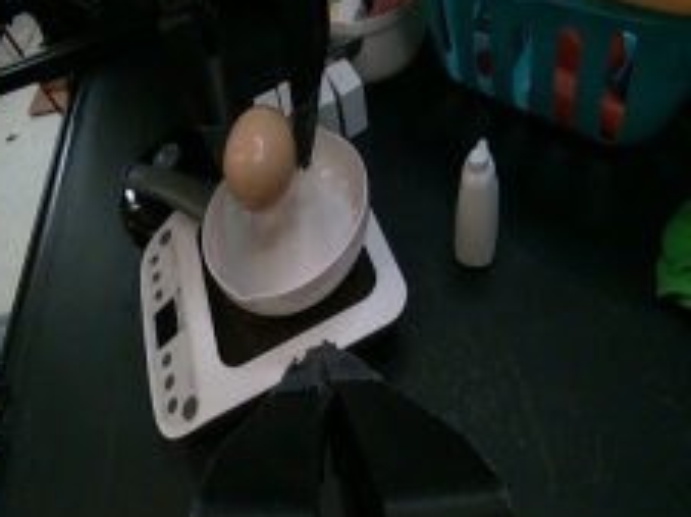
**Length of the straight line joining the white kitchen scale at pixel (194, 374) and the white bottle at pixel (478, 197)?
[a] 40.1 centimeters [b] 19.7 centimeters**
b

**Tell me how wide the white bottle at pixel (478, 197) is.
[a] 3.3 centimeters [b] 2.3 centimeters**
b

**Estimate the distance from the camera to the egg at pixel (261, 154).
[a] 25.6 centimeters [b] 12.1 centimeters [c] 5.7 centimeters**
a

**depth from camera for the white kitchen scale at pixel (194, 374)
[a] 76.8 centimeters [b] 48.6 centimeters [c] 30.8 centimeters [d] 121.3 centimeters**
c

